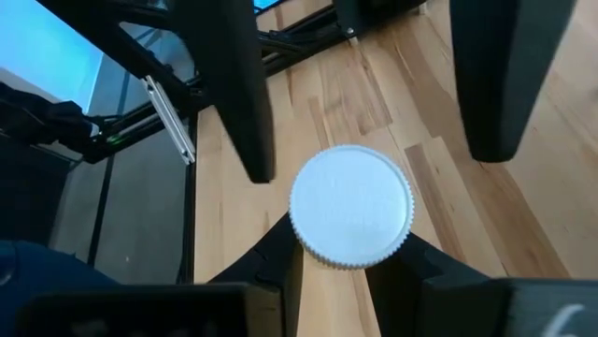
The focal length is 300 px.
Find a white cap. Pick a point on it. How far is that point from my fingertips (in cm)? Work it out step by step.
Where the fingertips would meet: pixel (334, 220), depth ≈ 10.9 cm
White cap: pixel (351, 197), depth ≈ 6.7 cm
Forward = object depth - fingertip depth = 6.7 - 10.9 = -4.2 cm
Right of the fingertips ≈ 0.0 cm
Down from the fingertips ≈ -1.2 cm
Distance = sqrt(forward^2 + right^2 + down^2) = sqrt((-4.2)^2 + 0.0^2 + (-1.2)^2) = 4.4 cm
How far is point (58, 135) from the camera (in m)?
0.55
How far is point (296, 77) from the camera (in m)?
0.49
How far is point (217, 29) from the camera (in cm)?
6.2
